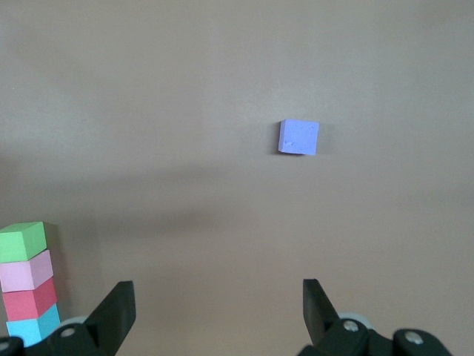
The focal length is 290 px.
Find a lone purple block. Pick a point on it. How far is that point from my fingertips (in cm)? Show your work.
Where the fingertips would meet: pixel (220, 283), depth ≈ 16.4 cm
Lone purple block: pixel (300, 136), depth ≈ 50.9 cm
Ahead = object depth - fingertip depth = 50.9 - 16.4 = 34.5 cm
Right of the fingertips ≈ 12.0 cm
Down from the fingertips ≈ -13.5 cm
Straight-line distance = √(ahead² + right² + down²) = √(34.5² + 12.0² + (-13.5)²) = 38.9 cm
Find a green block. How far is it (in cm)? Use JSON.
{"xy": [22, 240], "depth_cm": 52.4}
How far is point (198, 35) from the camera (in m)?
0.542
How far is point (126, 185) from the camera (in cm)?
58.5
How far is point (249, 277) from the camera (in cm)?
61.5
